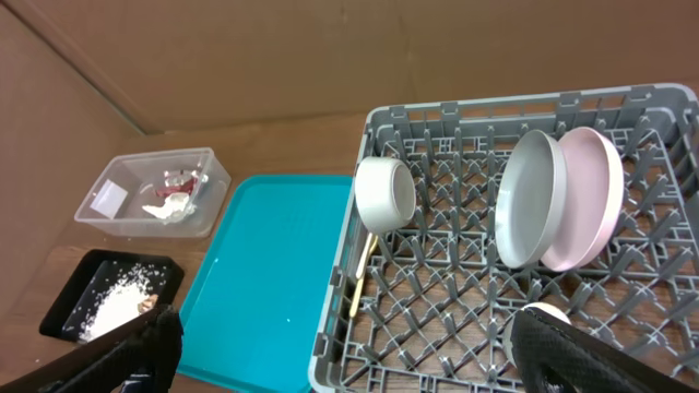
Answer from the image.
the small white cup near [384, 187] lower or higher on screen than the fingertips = Higher.
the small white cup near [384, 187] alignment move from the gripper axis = Right: 4.9 cm / down: 11.7 cm.
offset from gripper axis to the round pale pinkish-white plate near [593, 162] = Right: 28.9 cm / down: 6.5 cm.
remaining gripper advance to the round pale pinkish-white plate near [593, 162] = 32.3 cm.
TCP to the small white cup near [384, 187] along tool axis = 36.5 cm.
